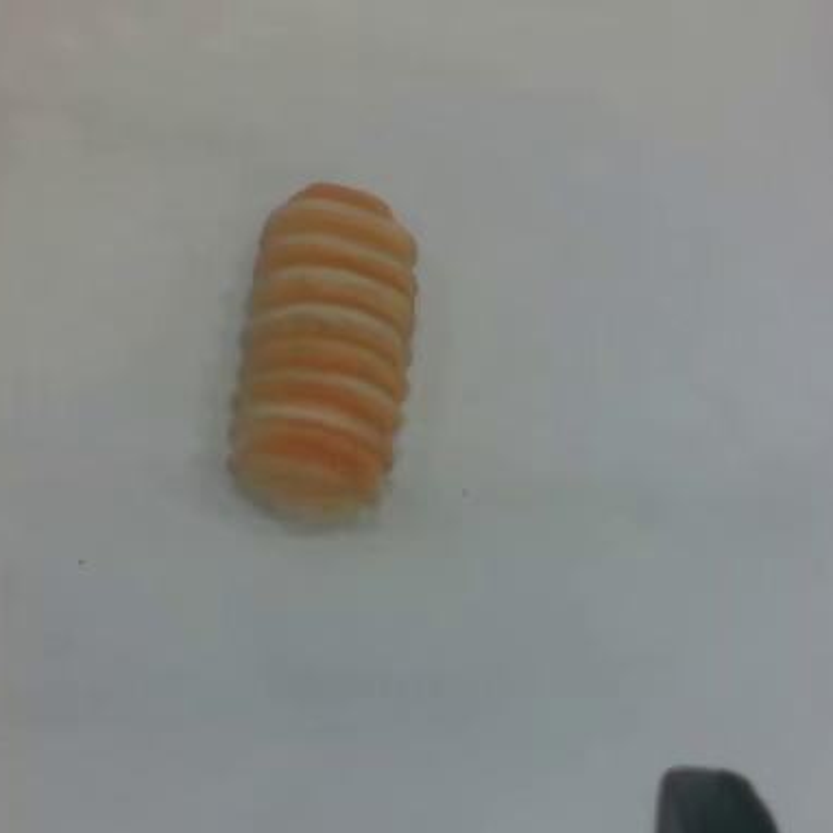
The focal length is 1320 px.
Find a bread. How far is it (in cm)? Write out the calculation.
Pixel: (332, 306)
Endpoints: (244, 342), (408, 364)
Size in the image = sqrt((408 - 244)**2 + (364 - 342)**2) = 165 px
Real size ~ 6.2 cm
Depth = focal length * real size / size in the image = 1320 * 6.2 / 165 = 49.6 cm
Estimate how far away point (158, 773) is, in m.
0.434
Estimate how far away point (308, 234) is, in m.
0.510
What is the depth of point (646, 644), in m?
0.476
